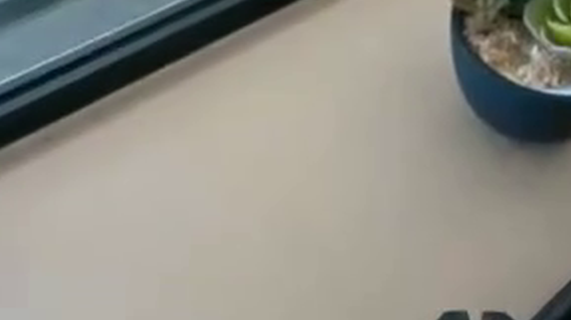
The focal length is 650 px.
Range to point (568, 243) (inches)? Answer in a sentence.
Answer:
The camera sees point (568, 243) at a depth of 12.5 inches.
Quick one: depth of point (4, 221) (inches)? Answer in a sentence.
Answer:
The camera is separated from point (4, 221) by 13.8 inches.
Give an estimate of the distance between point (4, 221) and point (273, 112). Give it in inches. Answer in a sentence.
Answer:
Point (4, 221) and point (273, 112) are 5.8 inches apart.
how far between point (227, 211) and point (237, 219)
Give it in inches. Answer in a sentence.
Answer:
The segment joining point (227, 211) and point (237, 219) has a length of 0.3 inches.
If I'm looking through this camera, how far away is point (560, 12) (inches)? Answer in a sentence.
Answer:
Looking through the camera, point (560, 12) is about 12.0 inches away.
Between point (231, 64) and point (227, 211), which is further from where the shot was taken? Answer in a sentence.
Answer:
Between point (227, 211) and point (231, 64), the more distant from the lens is point (231, 64).
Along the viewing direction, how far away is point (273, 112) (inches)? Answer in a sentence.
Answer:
Point (273, 112) has a depth from the camera of 14.9 inches.
